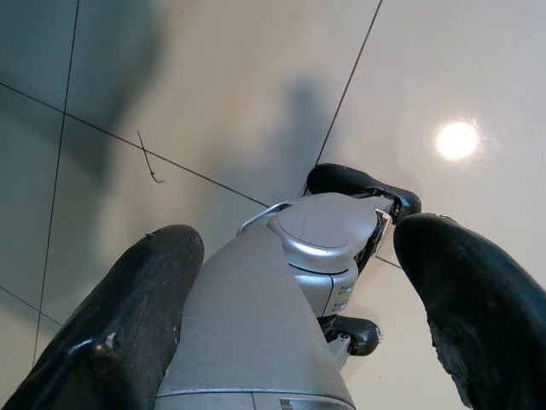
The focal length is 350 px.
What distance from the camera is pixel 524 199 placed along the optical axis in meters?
0.522

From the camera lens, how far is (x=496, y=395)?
6.4 centimetres

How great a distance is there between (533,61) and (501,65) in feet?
0.128

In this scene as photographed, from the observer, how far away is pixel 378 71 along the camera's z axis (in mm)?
556

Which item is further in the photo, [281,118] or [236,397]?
[281,118]

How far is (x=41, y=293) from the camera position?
0.925m

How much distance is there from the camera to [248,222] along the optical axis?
0.271 m

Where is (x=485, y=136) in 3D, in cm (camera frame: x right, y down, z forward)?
(32.9, -9.5, 52.4)

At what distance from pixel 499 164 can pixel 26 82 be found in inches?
39.92

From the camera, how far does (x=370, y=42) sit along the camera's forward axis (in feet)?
1.805

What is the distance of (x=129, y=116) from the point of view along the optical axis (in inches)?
28.99

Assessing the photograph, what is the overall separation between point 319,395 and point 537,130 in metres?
0.574

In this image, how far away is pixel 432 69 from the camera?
52.9cm

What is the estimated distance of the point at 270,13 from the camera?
1.865ft

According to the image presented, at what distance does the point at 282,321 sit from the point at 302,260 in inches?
4.51

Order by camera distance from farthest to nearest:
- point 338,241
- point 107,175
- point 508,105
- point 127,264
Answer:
point 107,175 → point 508,105 → point 338,241 → point 127,264

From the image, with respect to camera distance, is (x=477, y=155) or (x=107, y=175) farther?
(x=107, y=175)

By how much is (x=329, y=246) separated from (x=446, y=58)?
43.1cm

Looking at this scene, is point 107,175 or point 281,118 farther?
point 107,175

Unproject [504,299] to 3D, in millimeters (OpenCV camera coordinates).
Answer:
(44, 19, 64)

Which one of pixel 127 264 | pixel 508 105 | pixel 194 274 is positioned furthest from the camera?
pixel 508 105

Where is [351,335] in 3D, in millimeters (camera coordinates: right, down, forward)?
(140, 239, 600)

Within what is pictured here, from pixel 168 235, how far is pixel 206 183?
0.601 m
